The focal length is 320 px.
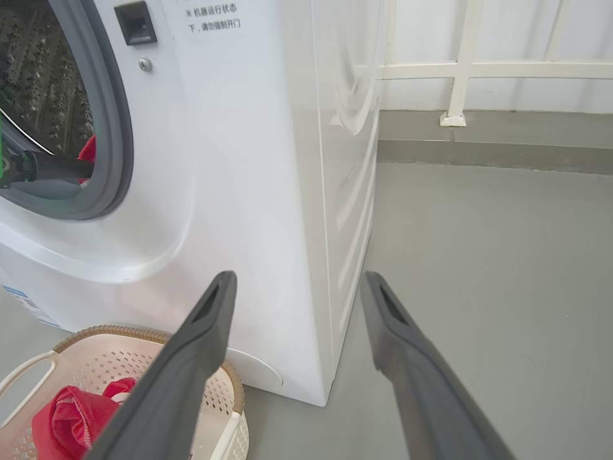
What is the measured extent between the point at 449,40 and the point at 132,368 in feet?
3.960

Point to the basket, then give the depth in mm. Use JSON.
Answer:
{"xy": [90, 335], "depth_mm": 420}

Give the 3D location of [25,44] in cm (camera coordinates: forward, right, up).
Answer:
(51.7, -48.4, 32.2)

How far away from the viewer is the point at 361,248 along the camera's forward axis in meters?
0.600

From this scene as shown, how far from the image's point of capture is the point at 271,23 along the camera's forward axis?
0.159 meters

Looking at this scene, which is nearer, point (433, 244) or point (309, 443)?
point (309, 443)

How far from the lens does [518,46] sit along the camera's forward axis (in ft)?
3.267

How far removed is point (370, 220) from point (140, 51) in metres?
0.568

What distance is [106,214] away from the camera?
32.7 cm

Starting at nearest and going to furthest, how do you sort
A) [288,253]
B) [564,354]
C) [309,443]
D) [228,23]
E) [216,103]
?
[228,23], [216,103], [288,253], [309,443], [564,354]

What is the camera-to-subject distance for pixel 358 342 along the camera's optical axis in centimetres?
53.8

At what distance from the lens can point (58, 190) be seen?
35.6 cm

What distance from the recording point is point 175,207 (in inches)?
11.08

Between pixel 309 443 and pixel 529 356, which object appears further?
pixel 529 356

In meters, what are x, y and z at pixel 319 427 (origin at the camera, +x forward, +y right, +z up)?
(0.433, 0.019, -0.287)

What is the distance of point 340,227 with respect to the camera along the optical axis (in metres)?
0.361

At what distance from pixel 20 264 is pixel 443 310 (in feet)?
2.307

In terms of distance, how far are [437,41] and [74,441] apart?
1267 mm

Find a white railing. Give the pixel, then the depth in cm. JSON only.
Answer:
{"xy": [454, 70], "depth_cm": 97.4}
